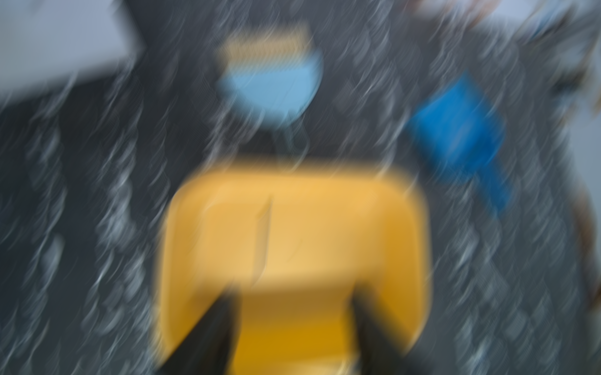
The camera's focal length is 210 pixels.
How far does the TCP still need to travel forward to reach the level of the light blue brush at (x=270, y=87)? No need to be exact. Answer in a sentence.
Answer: That'd be 8 in.
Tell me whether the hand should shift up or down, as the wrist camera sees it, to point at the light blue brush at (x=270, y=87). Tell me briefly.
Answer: Should be up.
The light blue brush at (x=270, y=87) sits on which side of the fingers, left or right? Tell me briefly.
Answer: Left, I think.
